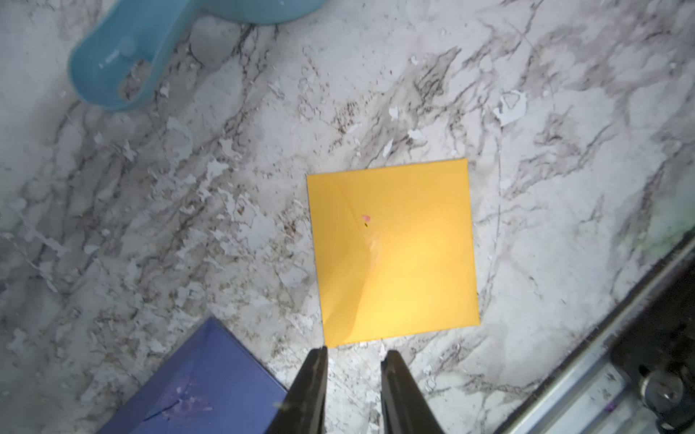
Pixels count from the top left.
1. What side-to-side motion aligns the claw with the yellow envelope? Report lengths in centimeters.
2.9cm right
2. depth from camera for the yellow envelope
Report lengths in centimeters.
Approximately 16.6cm
